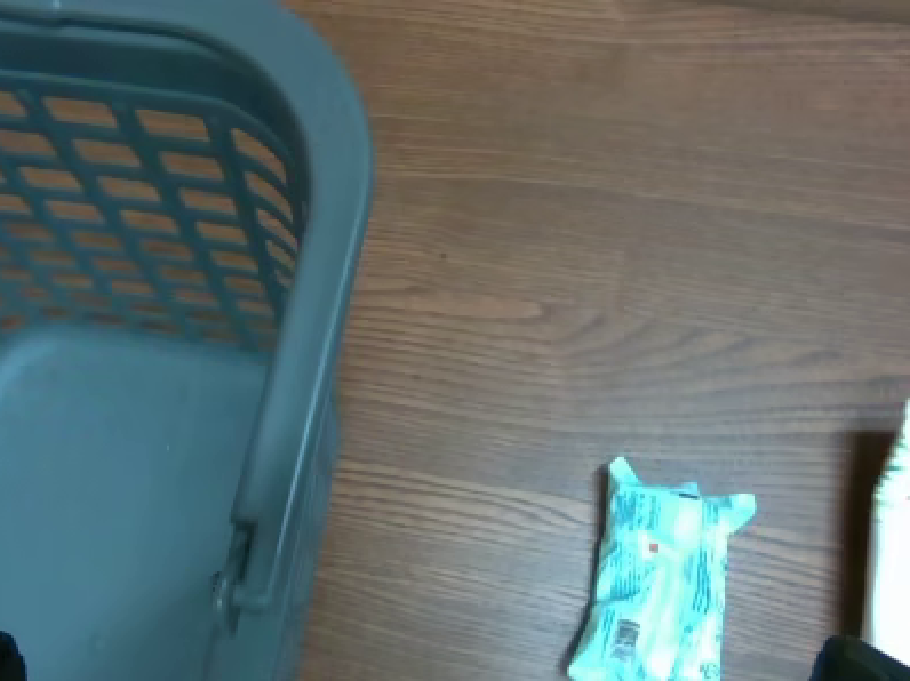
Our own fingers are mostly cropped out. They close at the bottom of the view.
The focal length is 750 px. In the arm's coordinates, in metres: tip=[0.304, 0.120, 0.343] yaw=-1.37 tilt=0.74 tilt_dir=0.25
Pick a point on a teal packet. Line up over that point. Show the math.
Teal packet: at (650, 641)
Spot straight below the gripper: (430, 637)
Gap right in the image ≈ 0.119 m
Gap up in the image ≈ 0.000 m
Image right, in the arm's axes = (cos(yaw), sin(yaw)) = (cos(-1.37), sin(-1.37)) = (0.199, -0.980)
Image up, in the arm's axes = (-sin(yaw), cos(yaw)) = (0.980, 0.199)
Move = gap right × image right + gap up × image up = 0.119 × (0.199, -0.980) + 0.000 × (0.980, 0.199) = (0.024, -0.117) m
New position = tip + move = (0.304, 0.120) + (0.024, -0.117) = (0.328, 0.003) m
Length of the move = √(0.024² + (-0.117)²) = 0.119 m
Already lined up (within 0.02 m)? 0.119 ≥ 0.02, so no
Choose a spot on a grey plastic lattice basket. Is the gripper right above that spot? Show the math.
Grey plastic lattice basket: at (21, 197)
Spot straight below the gripper: (430, 637)
Gap right in the image ≈ -0.174 m
Gap up in the image ≈ 0.182 m
Image right, in the arm's axes = (cos(yaw), sin(yaw)) = (cos(-1.37), sin(-1.37)) = (0.199, -0.980)
Image up, in the arm's axes = (-sin(yaw), cos(yaw)) = (0.980, 0.199)
Move = gap right × image right + gap up × image up = -0.174 × (0.199, -0.980) + 0.182 × (0.980, 0.199) = (0.144, 0.207) m
New position = tip + move = (0.304, 0.120) + (0.144, 0.207) = (0.448, 0.327) m
Length of the move = √(0.144² + 0.207²) = 0.252 m
Lined up (within 0.02 m)? 0.252 ≥ 0.02, so no
